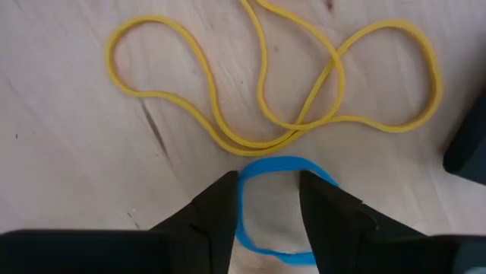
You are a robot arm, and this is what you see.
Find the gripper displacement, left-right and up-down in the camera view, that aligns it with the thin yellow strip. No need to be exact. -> Left by 5 millimetres and up by 15 millimetres
